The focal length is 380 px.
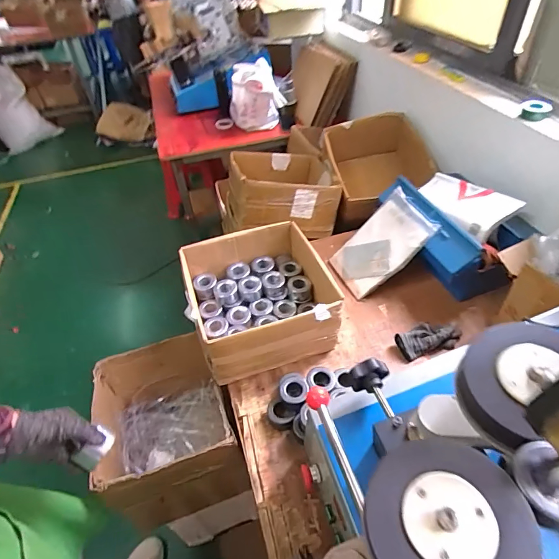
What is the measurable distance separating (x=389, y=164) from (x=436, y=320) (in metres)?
0.711

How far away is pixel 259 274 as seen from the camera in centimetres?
101.9

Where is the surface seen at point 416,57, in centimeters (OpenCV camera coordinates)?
(47.2, -76.5, 130.3)

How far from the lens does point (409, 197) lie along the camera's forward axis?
102.4 cm

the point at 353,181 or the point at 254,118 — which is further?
the point at 254,118

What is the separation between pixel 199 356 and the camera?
3.377 ft

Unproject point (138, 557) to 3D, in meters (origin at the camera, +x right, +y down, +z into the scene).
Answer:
(-0.415, 0.816, 1.109)

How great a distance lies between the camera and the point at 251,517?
1.193 m

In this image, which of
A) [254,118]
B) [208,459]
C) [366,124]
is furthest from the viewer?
[254,118]

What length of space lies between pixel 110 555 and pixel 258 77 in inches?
72.45

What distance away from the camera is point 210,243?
3.204 feet

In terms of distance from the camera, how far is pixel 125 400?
1.031 meters

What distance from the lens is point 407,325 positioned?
3.192 feet

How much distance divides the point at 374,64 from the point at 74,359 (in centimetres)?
194.1

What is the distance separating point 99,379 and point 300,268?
1.904 ft

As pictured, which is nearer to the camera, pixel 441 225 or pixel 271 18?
pixel 441 225

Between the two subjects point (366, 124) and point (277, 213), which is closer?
point (277, 213)

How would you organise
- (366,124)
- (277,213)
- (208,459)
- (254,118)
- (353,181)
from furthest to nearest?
(254,118) → (353,181) → (366,124) → (277,213) → (208,459)

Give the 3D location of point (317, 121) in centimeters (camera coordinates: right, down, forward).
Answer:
(17.5, -73.5, 175.7)

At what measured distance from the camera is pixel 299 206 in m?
1.156

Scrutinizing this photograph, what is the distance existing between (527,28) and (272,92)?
3.218 ft

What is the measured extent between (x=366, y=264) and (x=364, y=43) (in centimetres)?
103.4

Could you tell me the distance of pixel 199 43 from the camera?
1846mm
